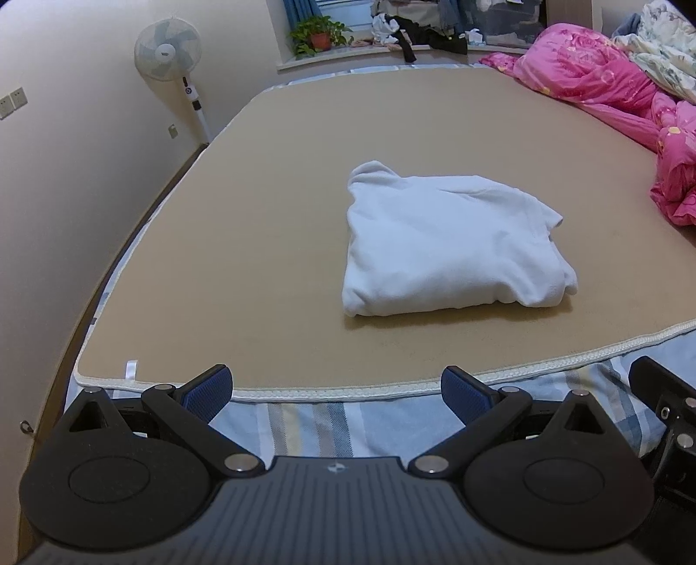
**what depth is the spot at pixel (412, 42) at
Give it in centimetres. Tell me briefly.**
Depth: 168.8 cm.

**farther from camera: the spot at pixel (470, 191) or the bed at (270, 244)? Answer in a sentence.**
The bed at (270, 244) is farther.

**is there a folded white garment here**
yes

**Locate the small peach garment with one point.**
I'd need a view that shows the small peach garment, and this one doesn't.

